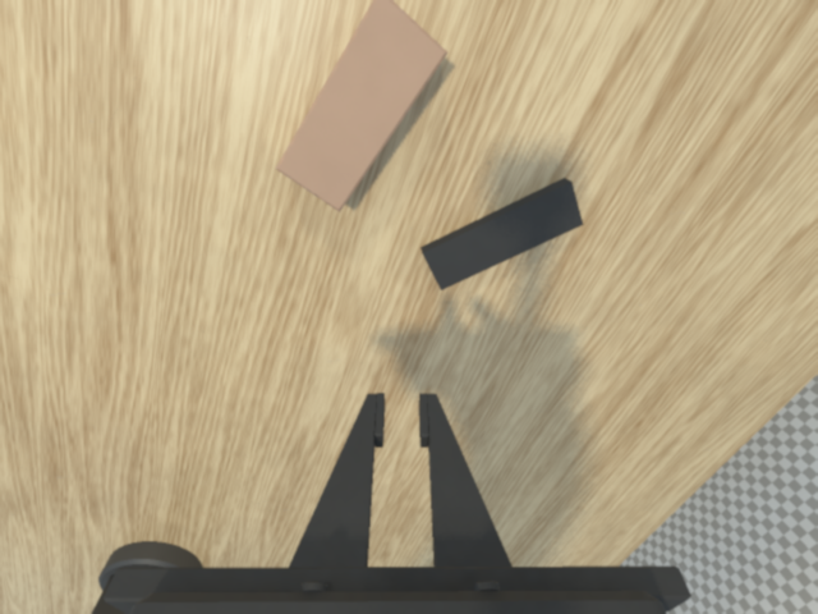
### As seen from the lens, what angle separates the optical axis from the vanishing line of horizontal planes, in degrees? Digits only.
60

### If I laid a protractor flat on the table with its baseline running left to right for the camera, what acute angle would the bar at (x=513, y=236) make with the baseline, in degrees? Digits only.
26

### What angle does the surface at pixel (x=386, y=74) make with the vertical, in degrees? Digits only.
90

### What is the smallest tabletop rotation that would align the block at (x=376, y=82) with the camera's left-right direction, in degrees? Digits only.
53

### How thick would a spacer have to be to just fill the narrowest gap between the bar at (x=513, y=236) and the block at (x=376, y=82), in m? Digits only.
0.058

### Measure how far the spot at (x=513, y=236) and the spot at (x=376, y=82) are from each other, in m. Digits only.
0.122

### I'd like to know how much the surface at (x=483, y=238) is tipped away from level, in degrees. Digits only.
0

